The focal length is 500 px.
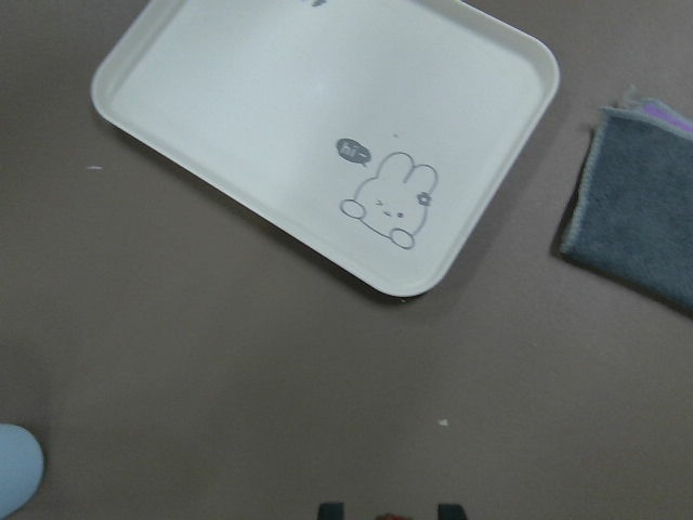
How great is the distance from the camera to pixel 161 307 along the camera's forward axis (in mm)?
357

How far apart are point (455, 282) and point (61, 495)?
11.89 inches

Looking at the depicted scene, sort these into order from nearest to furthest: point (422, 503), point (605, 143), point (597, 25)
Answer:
1. point (422, 503)
2. point (605, 143)
3. point (597, 25)

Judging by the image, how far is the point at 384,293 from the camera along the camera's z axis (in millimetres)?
346

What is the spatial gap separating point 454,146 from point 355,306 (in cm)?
13.7

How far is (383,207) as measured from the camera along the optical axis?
359 millimetres

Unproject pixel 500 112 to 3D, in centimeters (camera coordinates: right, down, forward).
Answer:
(11.3, -10.8, 36.9)

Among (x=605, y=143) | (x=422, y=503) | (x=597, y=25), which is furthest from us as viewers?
(x=597, y=25)

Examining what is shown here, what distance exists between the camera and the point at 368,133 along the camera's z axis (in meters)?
0.373

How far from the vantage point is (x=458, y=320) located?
0.340 metres

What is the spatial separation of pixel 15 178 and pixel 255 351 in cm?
23.6

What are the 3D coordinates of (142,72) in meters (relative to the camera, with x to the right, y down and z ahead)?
(-0.164, -0.149, 0.398)

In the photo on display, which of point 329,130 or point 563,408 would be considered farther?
point 329,130

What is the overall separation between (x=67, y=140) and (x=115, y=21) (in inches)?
4.30

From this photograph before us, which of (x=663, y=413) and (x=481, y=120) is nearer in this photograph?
(x=663, y=413)

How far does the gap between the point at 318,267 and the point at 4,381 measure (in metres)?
0.237

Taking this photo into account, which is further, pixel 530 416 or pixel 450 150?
pixel 450 150

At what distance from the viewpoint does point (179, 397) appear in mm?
343

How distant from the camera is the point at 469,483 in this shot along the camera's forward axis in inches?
12.50

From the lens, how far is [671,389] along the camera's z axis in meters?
0.321

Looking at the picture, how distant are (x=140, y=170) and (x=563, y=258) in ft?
1.037

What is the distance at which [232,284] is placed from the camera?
0.357 metres

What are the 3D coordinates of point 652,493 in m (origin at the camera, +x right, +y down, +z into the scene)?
(0.189, 0.146, 0.309)
